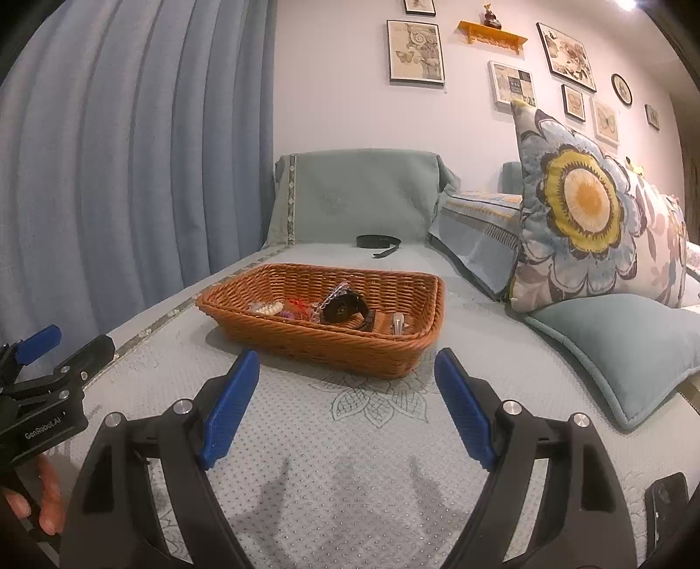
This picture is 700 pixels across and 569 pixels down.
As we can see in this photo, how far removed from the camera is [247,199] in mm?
1119

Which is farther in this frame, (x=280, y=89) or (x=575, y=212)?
(x=280, y=89)

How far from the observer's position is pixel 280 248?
1109mm

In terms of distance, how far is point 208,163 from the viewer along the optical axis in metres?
0.771

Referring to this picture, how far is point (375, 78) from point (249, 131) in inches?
29.00

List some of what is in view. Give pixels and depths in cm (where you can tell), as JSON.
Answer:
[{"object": "sparkly chain", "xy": [335, 293]}, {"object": "orange wicker basket", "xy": [350, 346], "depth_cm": 22.8}, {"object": "black strap", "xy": [379, 242], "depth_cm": 108.0}, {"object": "small silver clip", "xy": [397, 325], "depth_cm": 32.4}, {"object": "pale bead bracelet", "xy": [268, 309]}, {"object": "flowered cushion", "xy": [586, 210]}]

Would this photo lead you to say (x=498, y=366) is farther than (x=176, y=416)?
Yes

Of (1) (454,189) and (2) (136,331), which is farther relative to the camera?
(1) (454,189)

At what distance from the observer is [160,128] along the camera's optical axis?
1.681 ft

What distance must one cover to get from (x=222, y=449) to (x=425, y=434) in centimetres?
17.1

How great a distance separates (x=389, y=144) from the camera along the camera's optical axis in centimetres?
125.2

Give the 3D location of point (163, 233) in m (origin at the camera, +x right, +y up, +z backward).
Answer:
(-0.518, 0.141, -0.610)

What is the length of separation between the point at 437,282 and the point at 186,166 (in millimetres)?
793

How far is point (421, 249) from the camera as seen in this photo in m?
0.989

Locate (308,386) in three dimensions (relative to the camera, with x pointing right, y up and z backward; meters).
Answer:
(-0.041, -0.100, -0.250)

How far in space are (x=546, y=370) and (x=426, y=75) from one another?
1.494 m

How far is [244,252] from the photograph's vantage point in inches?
43.15

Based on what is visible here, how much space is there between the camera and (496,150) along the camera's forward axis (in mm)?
1188
